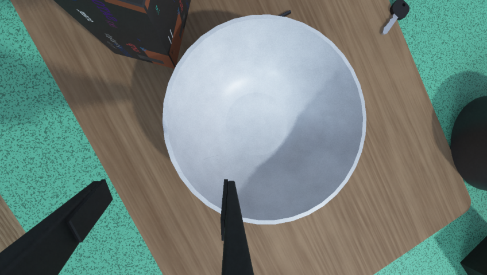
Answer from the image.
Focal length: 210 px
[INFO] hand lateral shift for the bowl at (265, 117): Right 5.6 cm.
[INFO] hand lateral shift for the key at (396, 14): Right 20.4 cm.
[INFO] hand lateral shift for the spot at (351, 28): Right 15.2 cm.
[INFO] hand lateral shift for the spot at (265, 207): Right 5.2 cm.
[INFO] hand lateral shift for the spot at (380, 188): Right 18.5 cm.
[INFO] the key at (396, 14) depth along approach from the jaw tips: 19.0 cm.
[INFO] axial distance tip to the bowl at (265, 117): 11.8 cm.
